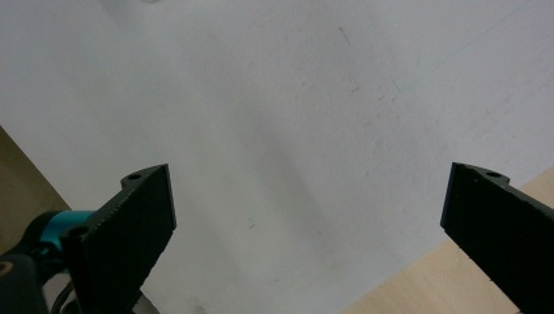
depth separation the surface at (461,43) to the surface at (24,191) (mm): 34
the surface at (467,111) depth estimate (mm): 216
the surface at (234,80) distance from lens (mm): 203
the surface at (214,203) camera range (mm): 212
viewer distance to the surface at (474,157) (mm): 221
lens-to-surface at (81,165) distance (mm): 204
